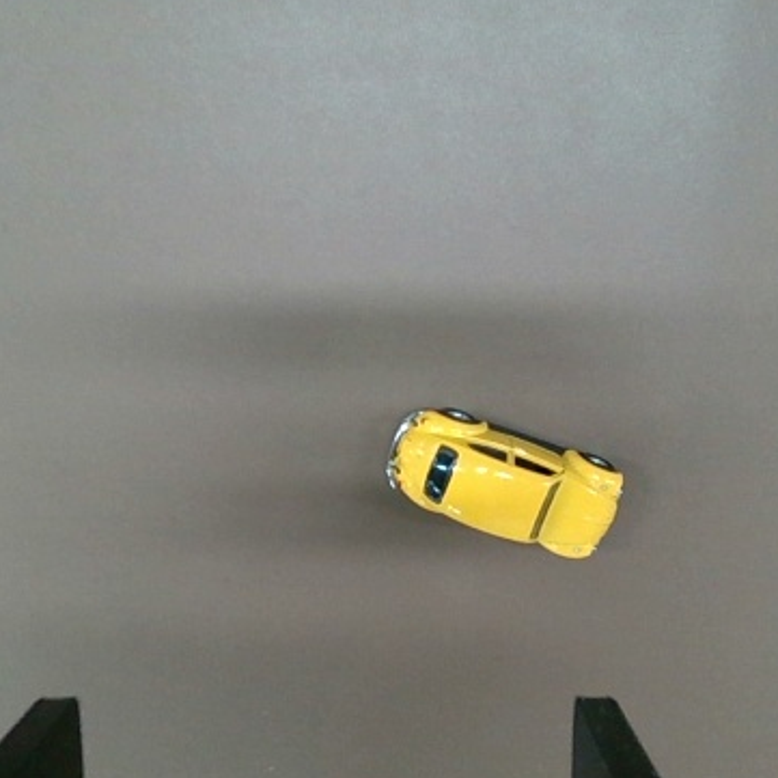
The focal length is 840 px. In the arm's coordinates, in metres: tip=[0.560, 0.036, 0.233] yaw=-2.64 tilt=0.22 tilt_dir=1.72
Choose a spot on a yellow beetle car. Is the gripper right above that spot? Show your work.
Yellow beetle car: at (511, 485)
Where the gripper would land: (398, 383)
Offset right in the picture ≈ 0.051 m
Offset up in the picture ≈ -0.036 m
Picture right, in the arm's axes = (cos(yaw), sin(yaw)) = (cos(-2.64), sin(-2.64)) = (-0.877, -0.481)
Picture up, in the arm's axes = (-sin(yaw), cos(yaw)) = (0.481, -0.877)
Move = offset right × picture right + offset up × picture up = 0.051 × (-0.877, -0.481) + (-0.036) × (0.481, -0.877) = (-0.062, 0.007) m
Target = tip + move = (0.560, 0.036) + (-0.062, 0.007) = (0.498, 0.043) m
Distance to move = √((-0.062)² + 0.007²) = 0.062 m
Lined up (within 0.02 m)? 0.062 ≥ 0.02, so no
